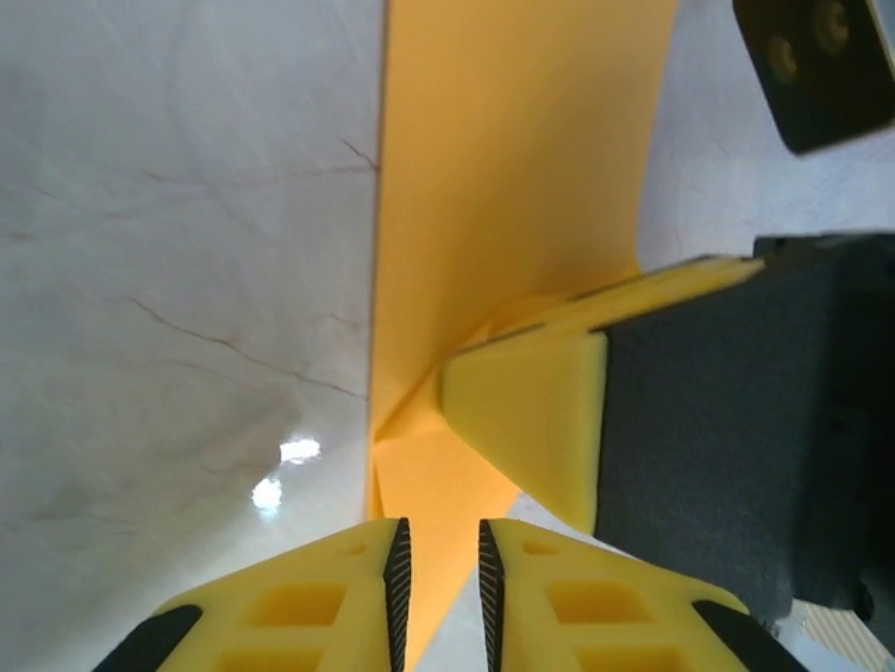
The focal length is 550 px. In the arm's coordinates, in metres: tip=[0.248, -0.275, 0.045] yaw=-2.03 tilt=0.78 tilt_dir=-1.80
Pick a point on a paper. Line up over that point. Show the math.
Paper: at (504, 182)
Spot straight below the gripper: (348, 483)
Offset right in the picture ≈ 0.043 m
Offset up in the picture ≈ 0.058 m
Picture right, in the arm's axes = (cos(yaw), sin(yaw)) = (cos(-2.03), sin(-2.03)) = (-0.443, -0.896)
Picture up, in the arm's axes = (-sin(yaw), cos(yaw)) = (0.896, -0.443)
Move = offset right × picture right + offset up × picture up = 0.043 × (-0.443, -0.896) + 0.058 × (0.896, -0.443) = (0.033, -0.064) m
Target = tip + move = (0.248, -0.275) + (0.033, -0.064) = (0.281, -0.339) m
Distance to move = √(0.033² + (-0.064)²) = 0.072 m
Lined up before moving (within 0.02 m)? 0.072 ≥ 0.02, so no
